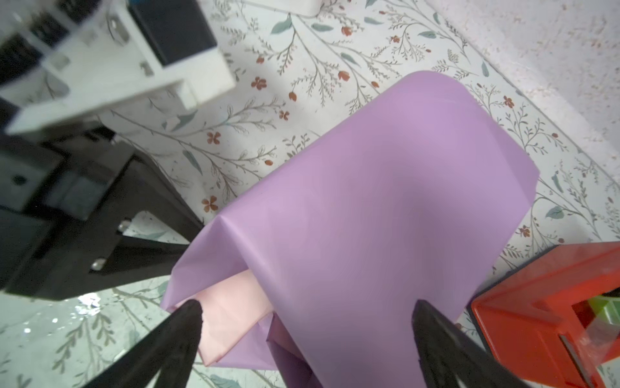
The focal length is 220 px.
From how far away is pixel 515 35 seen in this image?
1.112 ft

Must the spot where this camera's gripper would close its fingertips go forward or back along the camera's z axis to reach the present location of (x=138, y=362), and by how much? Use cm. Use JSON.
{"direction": "back", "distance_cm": 3.3}

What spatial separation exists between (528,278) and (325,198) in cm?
22.3

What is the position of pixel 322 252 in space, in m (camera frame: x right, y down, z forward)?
(0.008, 0.033, 0.123)

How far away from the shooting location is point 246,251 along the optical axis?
0.385 feet

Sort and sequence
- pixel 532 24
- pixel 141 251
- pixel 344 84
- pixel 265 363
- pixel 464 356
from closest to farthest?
pixel 464 356, pixel 141 251, pixel 265 363, pixel 344 84, pixel 532 24

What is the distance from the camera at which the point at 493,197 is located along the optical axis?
15.7cm

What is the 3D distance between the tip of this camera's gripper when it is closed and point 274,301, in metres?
0.026

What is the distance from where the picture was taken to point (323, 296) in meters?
0.116

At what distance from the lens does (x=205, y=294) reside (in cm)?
17.3

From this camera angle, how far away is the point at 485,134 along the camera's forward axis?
0.561 ft

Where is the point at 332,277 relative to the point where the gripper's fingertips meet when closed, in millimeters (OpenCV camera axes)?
(13, -5, 25)

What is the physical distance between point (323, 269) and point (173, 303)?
10.3cm

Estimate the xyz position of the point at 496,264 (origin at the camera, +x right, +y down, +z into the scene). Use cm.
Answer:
(20.4, 7.5, 23.3)

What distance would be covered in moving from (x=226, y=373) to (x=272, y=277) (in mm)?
104

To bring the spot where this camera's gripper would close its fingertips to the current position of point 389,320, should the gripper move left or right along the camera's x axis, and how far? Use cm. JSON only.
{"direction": "right", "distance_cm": 4.5}

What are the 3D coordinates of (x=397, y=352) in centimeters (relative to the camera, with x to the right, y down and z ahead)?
(4.8, 8.0, 11.5)

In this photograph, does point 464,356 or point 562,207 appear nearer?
point 464,356

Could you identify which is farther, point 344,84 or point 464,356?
point 344,84

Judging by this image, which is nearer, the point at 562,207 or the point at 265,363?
the point at 265,363

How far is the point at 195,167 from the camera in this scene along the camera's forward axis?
0.203m

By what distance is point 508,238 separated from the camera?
150 mm

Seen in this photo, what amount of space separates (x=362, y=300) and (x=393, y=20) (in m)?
0.371

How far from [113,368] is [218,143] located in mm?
181

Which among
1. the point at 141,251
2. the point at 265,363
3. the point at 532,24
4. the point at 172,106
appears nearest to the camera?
the point at 141,251

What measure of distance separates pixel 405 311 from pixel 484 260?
2.65 inches

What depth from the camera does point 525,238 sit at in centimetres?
25.0
